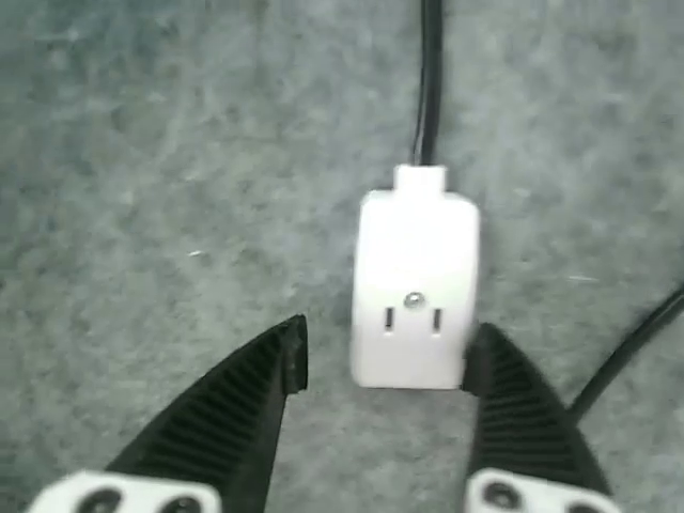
Out of the spot at pixel (146, 29) and the spot at pixel (561, 369), the one further from the camera is the spot at pixel (561, 369).
The camera sees the white outlet socket at (415, 289) at a depth of 14.0 centimeters.
The depth of the spot at pixel (609, 78) is 13.2 centimeters.
Between the spot at pixel (327, 36) and the spot at pixel (527, 268), the lens is nearest to the spot at pixel (327, 36).
The spot at pixel (162, 364) is farther from the camera than the spot at pixel (521, 388) by 5.4 centimeters.
distance from the spot at pixel (527, 268) to the spot at pixel (561, 369) is roughly 3.9 centimeters
